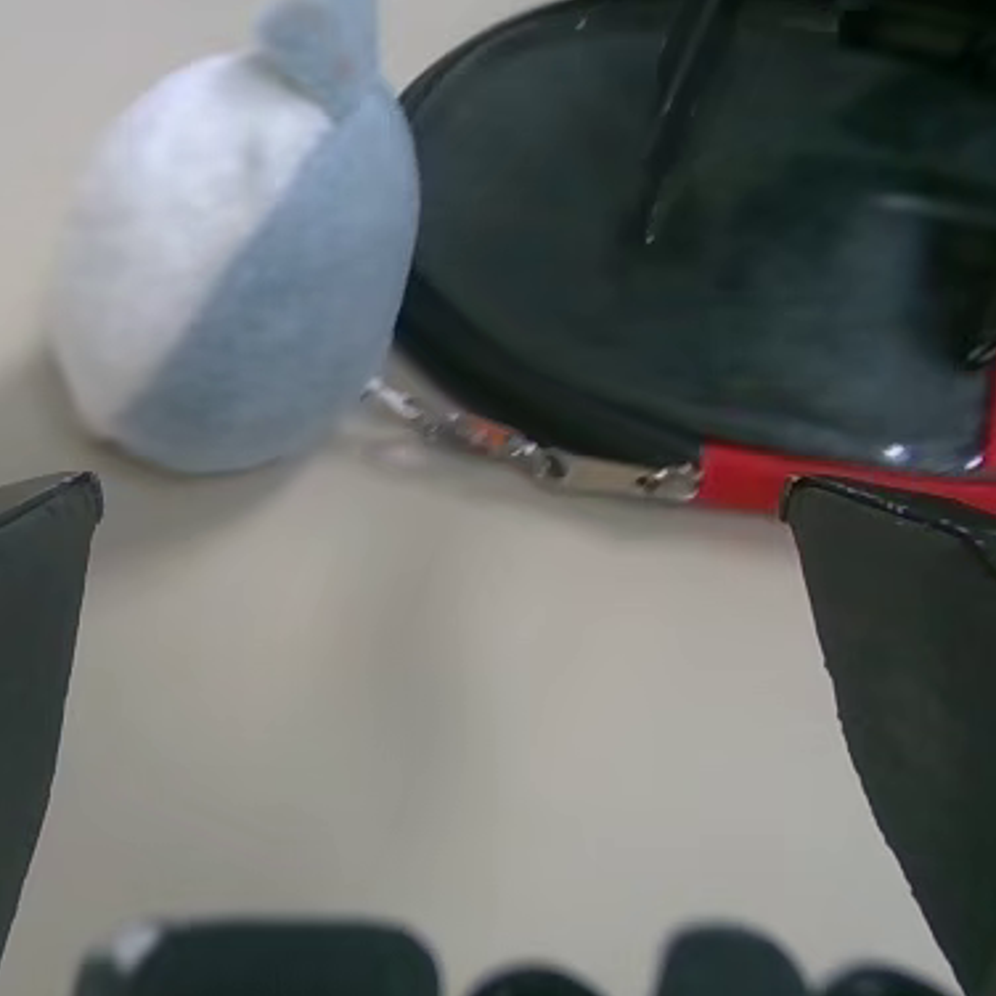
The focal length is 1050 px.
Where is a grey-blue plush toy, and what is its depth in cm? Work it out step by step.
Location: (245, 215)
Opposite edges: (191, 470), (285, 0)
Span in pixels = √((285 - 191)² + (470 - 0)²) = 479 px
True span ≈ 8.1 cm
Distance = focal length · true span / span in pixels = 1050 · 8.1 / 479 = 17.8 cm
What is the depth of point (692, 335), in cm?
21.3
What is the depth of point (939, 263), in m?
0.218
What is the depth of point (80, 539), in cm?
9.8
